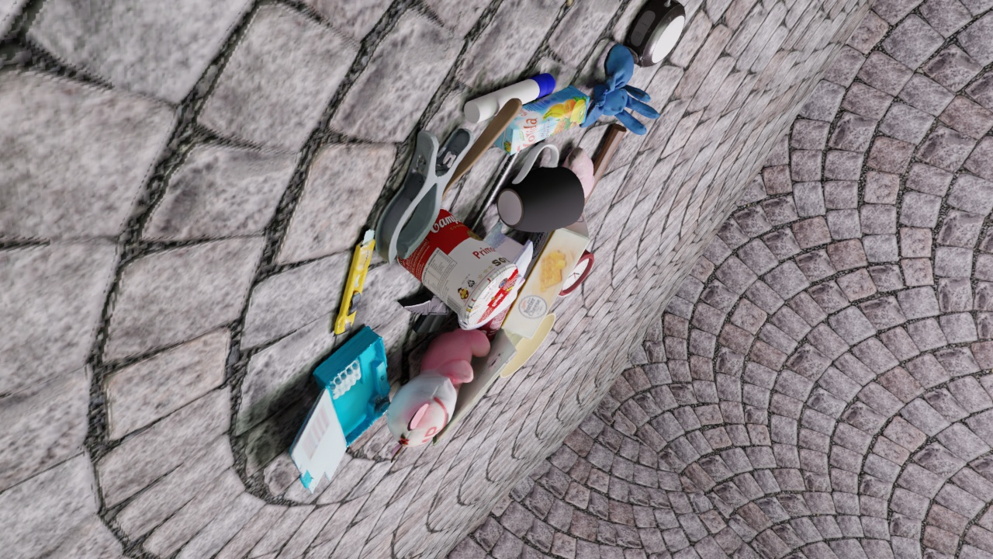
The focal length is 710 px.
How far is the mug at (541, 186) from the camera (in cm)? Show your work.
Edges: (499, 193), (589, 193)
Real size parallel to the image plane ≈ 11.9 cm
Size in pixels = 589 − 499 = 90 px
Depth = focal length × real size ÷ size in pixels = 710 × 11.9 ÷ 90 = 93.9 cm
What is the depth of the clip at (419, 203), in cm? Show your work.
Edges: (456, 129), (392, 261)
Real size parallel to the image plane ≈ 15.7 cm
Size in pixels = √((456 − 392)² + (261 − 129)²) = 147 px
Depth = focal length × real size ÷ size in pixels = 710 × 15.7 ÷ 147 = 75.8 cm
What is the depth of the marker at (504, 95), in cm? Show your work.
Edges: (463, 116), (555, 80)
Real size parallel to the image plane ≈ 10.6 cm
Size in pixels = √((555 − 463)² + (116 − 80)²) = 99 px
Depth = focal length × real size ÷ size in pixels = 710 × 10.6 ÷ 99 = 76.0 cm
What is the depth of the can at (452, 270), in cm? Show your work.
Edges: (425, 237), (510, 306)
Real size parallel to the image plane ≈ 12.8 cm
Size in pixels = √((510 − 425)² + (306 − 237)²) = 109 px
Depth = focal length × real size ÷ size in pixels = 710 × 12.8 ÷ 109 = 83.4 cm
